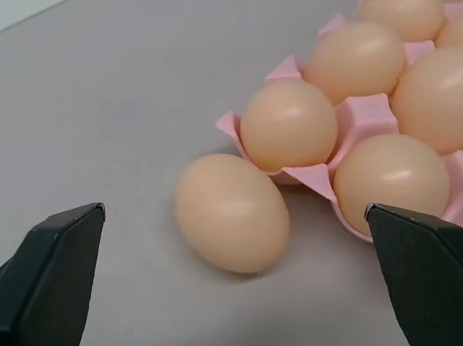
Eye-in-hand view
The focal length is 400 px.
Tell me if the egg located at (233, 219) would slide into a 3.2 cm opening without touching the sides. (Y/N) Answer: N
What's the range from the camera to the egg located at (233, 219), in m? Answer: Roughly 0.131 m
